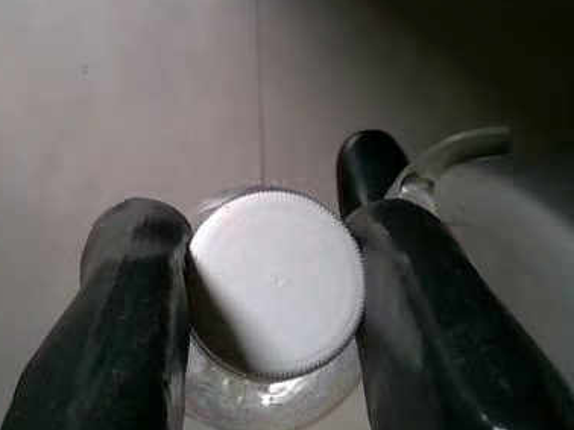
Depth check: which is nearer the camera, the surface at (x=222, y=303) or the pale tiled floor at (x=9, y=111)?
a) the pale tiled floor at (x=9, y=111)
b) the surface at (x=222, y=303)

b) the surface at (x=222, y=303)

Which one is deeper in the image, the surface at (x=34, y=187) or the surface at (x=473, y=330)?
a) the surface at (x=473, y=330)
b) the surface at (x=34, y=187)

b) the surface at (x=34, y=187)

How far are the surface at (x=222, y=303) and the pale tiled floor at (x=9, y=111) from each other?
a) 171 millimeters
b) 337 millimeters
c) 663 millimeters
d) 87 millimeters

c) 663 millimeters

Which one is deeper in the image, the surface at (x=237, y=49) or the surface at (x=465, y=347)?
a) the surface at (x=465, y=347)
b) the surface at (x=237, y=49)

b) the surface at (x=237, y=49)

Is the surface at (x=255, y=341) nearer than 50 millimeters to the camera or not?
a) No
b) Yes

a) No

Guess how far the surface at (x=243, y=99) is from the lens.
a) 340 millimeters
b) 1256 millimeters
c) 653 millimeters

c) 653 millimeters

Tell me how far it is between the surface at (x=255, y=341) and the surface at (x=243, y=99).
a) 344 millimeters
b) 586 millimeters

b) 586 millimeters

